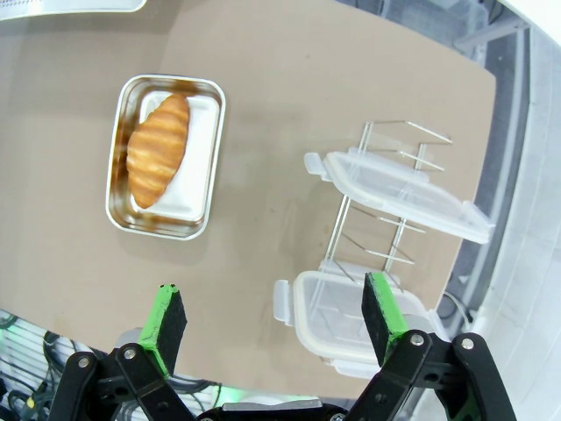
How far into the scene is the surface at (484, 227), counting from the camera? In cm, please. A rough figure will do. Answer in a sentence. By my estimate, the surface at (484, 227) is 31 cm from the camera.
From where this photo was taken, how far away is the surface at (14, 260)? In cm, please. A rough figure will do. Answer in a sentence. In this image, the depth of the surface at (14, 260) is roughly 39 cm.
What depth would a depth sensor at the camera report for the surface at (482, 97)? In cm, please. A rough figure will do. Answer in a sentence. The distance from the camera to the surface at (482, 97) is 43 cm.
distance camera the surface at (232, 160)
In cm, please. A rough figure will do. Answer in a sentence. The surface at (232, 160) appears at a camera distance of 41 cm.
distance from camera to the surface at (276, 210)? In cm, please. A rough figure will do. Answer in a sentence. The distance from the camera to the surface at (276, 210) is 42 cm.
